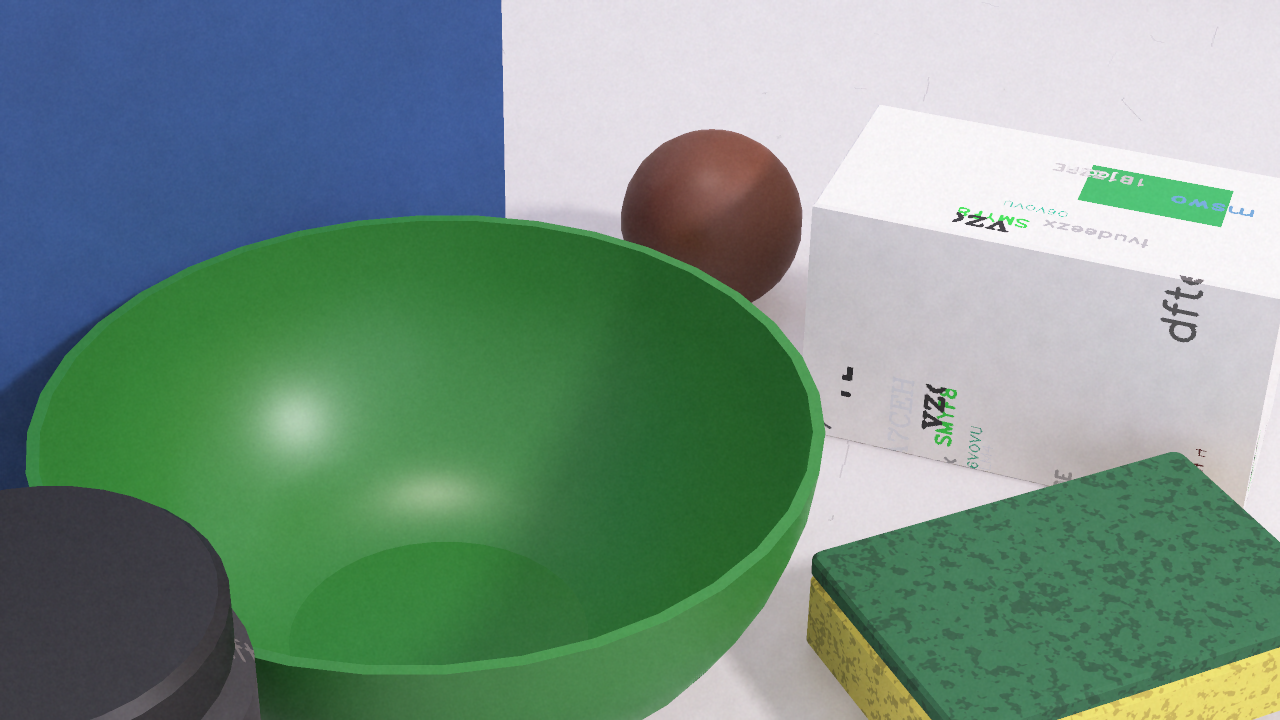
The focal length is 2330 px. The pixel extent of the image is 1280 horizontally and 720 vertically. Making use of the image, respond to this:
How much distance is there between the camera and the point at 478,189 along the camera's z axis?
26.78 inches

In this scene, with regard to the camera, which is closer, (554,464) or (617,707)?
(617,707)

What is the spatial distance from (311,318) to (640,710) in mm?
173

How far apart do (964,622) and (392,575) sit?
0.504 ft

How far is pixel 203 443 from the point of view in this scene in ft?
2.026

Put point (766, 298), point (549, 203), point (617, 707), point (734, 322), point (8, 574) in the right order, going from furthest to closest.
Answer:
point (549, 203) > point (766, 298) > point (734, 322) > point (617, 707) > point (8, 574)

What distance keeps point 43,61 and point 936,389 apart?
26.0 centimetres

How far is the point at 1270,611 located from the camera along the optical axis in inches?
22.47

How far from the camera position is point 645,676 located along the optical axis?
1.657ft

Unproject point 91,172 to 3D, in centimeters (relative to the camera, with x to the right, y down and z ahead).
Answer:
(-13.7, -4.7, 58.1)

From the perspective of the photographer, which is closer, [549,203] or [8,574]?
[8,574]

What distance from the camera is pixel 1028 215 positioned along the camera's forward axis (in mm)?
637

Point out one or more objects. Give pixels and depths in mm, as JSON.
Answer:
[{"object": "box", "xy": [1043, 302], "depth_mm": 630}, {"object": "ball", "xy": [717, 209], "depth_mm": 699}]

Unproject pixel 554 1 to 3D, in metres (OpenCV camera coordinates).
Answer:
(-0.034, -0.143, 0.927)

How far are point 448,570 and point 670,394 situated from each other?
7.6 cm

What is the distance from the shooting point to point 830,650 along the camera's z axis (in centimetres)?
58.8

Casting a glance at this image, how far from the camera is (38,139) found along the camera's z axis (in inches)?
22.28

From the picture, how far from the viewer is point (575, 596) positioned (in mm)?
611
